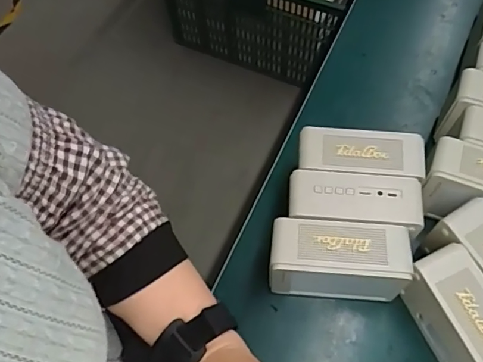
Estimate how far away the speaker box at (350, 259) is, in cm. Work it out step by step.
Edges: (269, 257), (413, 267)
Actual span ≈ 15.5 cm
Span in pixels = √((413 − 269)² + (267 − 257)²) = 144 px
Focal length ≈ 460 px
Distance = focal length × actual span ÷ span in pixels = 460 × 15.5 ÷ 144 = 49.5 cm
